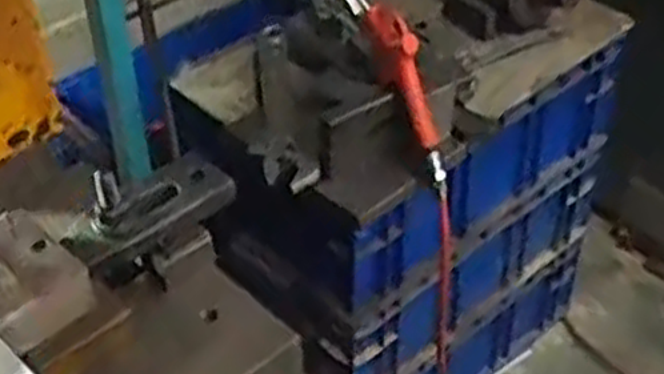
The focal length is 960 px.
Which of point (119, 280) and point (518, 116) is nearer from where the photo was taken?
point (119, 280)

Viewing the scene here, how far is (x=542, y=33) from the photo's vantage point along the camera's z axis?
1.201 metres

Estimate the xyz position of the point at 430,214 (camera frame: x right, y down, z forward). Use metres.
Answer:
(0.105, 0.030, 1.028)

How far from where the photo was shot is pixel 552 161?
1222 mm

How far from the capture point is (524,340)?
1.453 metres

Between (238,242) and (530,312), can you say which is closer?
(238,242)

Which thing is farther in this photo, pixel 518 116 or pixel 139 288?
pixel 518 116

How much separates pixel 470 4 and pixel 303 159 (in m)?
0.411

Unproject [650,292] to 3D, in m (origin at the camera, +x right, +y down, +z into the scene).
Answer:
(0.501, 0.166, 1.508)

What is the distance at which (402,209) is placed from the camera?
1016 millimetres

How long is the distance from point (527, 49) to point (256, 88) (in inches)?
13.74

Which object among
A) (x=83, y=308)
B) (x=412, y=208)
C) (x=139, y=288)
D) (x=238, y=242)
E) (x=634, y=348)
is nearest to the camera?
(x=83, y=308)

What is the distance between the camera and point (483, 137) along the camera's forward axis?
106.5cm

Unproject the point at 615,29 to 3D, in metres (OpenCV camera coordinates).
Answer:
(0.357, -0.198, 1.210)

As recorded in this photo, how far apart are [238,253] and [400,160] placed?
0.331 m

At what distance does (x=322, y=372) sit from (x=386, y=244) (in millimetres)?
259

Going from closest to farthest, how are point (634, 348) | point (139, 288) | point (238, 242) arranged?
point (139, 288)
point (238, 242)
point (634, 348)

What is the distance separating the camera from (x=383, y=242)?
1.022 metres

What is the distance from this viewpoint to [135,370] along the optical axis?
0.568 meters

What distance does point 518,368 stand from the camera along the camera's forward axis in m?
1.424

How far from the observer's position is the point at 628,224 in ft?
5.044

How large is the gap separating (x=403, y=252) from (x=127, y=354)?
1.711 feet

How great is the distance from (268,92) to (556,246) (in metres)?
0.541
